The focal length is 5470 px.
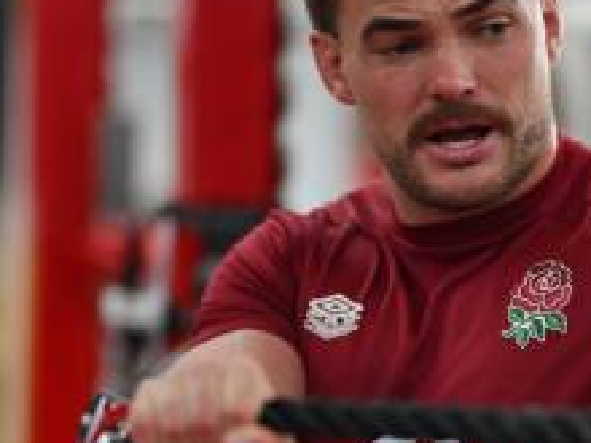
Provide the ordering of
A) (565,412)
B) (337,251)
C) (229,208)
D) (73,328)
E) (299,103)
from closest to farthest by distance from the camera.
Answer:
(565,412), (337,251), (229,208), (73,328), (299,103)

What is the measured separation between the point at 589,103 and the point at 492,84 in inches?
302

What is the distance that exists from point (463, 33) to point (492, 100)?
5 cm

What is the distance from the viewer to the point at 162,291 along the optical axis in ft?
21.6

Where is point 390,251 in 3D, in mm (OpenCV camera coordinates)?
(72, 22, 4152)

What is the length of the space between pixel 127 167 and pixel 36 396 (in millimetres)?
457

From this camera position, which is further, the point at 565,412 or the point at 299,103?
the point at 299,103

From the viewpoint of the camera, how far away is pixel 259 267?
14.0ft

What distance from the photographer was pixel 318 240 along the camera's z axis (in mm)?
4263

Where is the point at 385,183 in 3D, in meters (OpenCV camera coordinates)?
(0.07, -0.03, 4.29)

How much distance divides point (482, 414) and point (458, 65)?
399mm

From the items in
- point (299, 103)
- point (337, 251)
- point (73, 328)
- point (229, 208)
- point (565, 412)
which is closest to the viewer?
point (565, 412)

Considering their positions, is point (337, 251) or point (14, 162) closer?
point (337, 251)

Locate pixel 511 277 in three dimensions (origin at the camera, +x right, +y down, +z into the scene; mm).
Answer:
(158, 41, 3998)

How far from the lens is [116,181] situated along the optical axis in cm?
836

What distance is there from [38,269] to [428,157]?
14.2ft

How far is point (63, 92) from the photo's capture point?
8325 millimetres

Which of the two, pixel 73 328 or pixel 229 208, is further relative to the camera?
pixel 73 328

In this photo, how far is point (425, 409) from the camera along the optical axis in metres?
3.57

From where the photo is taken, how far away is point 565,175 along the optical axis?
161 inches

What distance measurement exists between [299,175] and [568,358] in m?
10.4

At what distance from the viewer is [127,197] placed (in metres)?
8.51

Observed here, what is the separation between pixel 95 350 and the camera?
835cm
